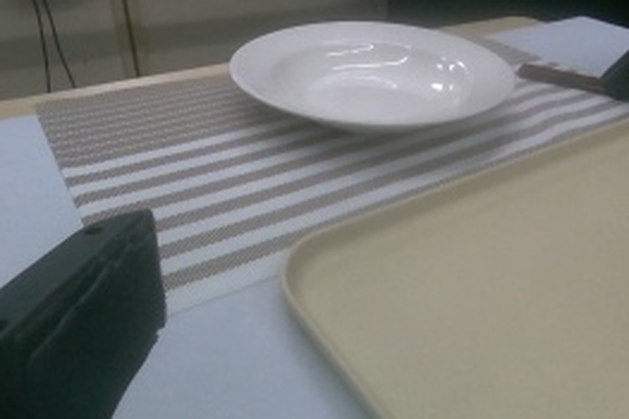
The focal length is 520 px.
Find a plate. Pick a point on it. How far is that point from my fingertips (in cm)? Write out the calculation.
Where the fingertips would meet: pixel (396, 231), depth ≈ 11.4 cm
Plate: pixel (374, 77), depth ≈ 44.6 cm
Ahead = object depth − fingertip depth = 44.6 − 11.4 = 33.2 cm
Right of the fingertips ≈ 1.0 cm
Down from the fingertips ≈ -11.0 cm
Distance = √(ahead² + right² + down²) = √(33.2² + 1.0² + (-11.0)²) = 35.0 cm
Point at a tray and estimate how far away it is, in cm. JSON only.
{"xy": [469, 293], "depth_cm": 23.9}
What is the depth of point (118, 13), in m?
1.359
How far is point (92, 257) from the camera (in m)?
0.073
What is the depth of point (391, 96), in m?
0.414
